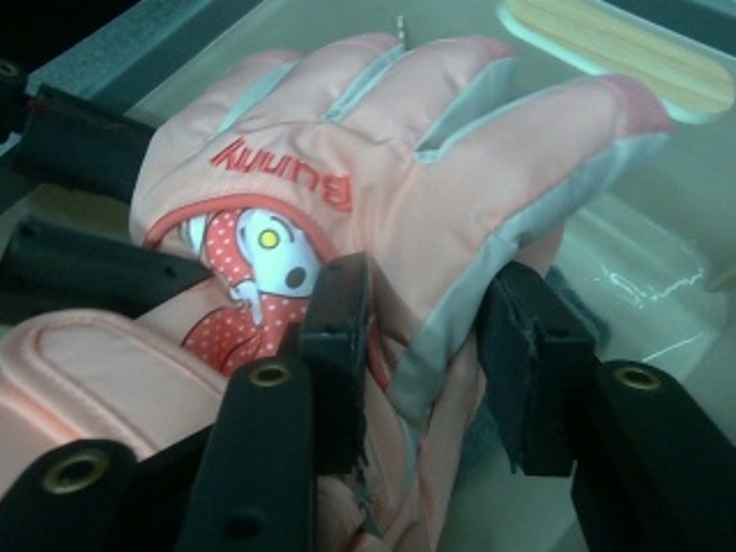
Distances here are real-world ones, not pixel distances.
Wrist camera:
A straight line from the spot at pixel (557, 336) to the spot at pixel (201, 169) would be 0.07 m long.
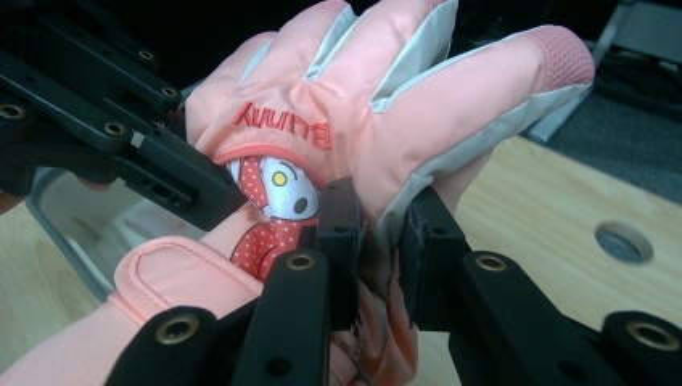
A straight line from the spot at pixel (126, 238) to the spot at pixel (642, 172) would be 1.52 m long.
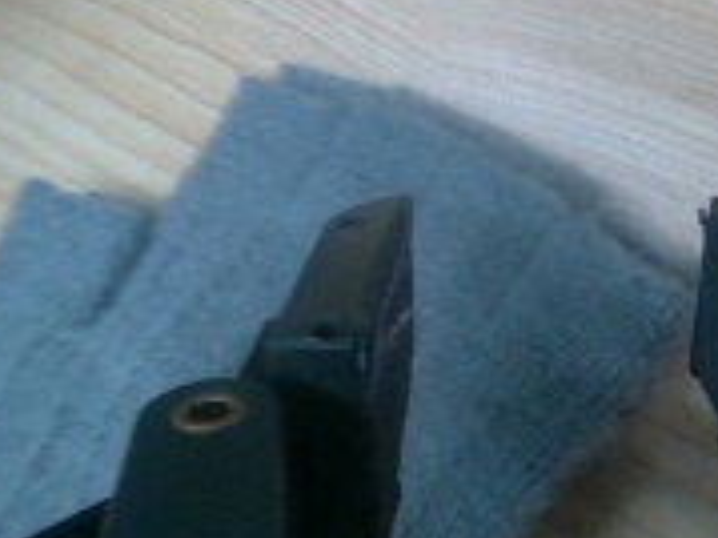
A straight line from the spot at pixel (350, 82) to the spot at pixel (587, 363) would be 0.08 m long.
